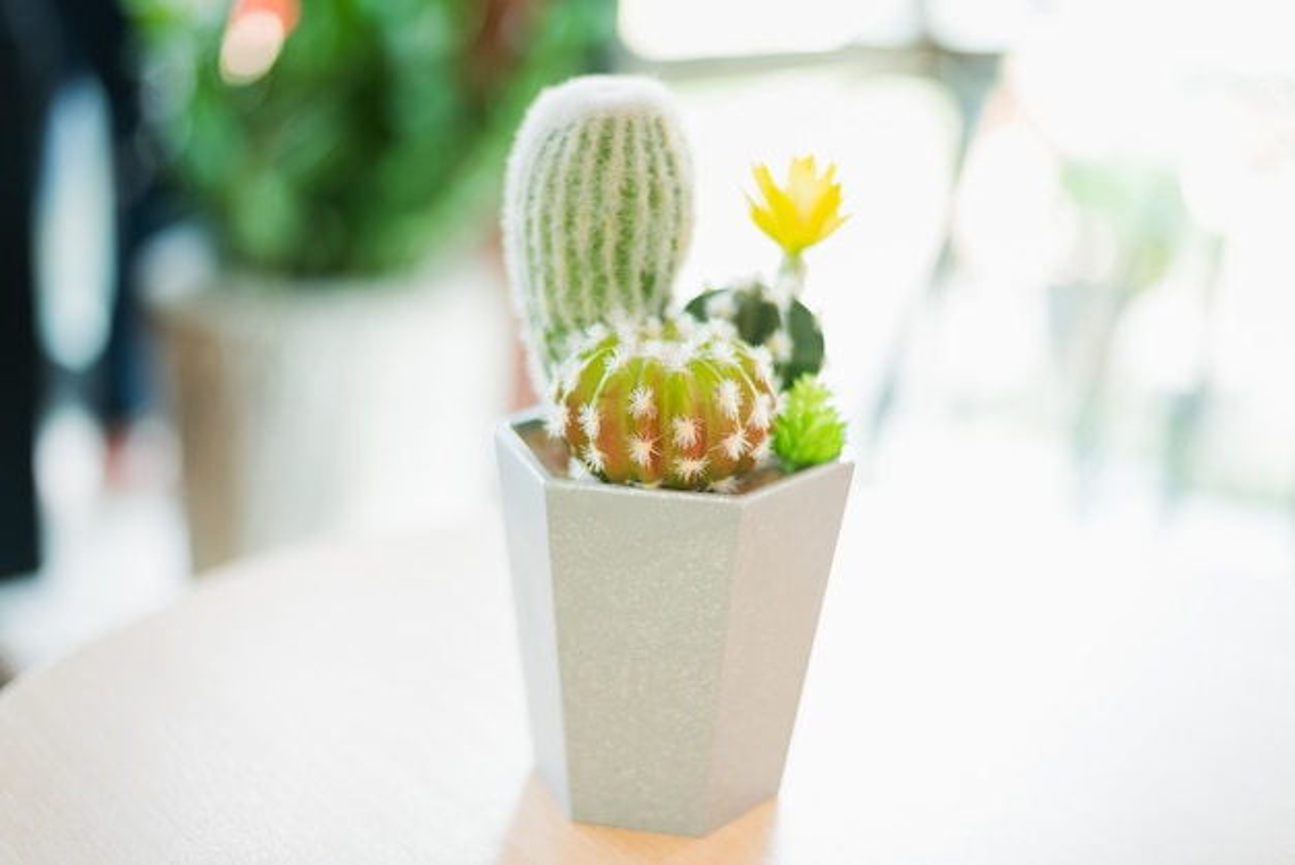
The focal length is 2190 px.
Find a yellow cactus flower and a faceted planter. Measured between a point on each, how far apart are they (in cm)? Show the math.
Yellow cactus flower: at (797, 205), depth ≈ 51.6 cm
Faceted planter: at (663, 632), depth ≈ 49.8 cm
Difference across the image ≈ 10.4 cm
Depth difference = 51.6 - 49.8 = 1.8 cm
Total distance = sqrt(difference across the image^2 + depth difference^2) = sqrt(10.4^2 + 1.8^2) = 10.6 cm
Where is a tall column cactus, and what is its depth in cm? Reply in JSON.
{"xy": [594, 212], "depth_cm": 51.5}
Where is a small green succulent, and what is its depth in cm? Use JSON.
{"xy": [809, 427], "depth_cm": 50.5}
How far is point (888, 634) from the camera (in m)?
0.618
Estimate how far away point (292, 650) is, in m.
0.596
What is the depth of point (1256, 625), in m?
0.631
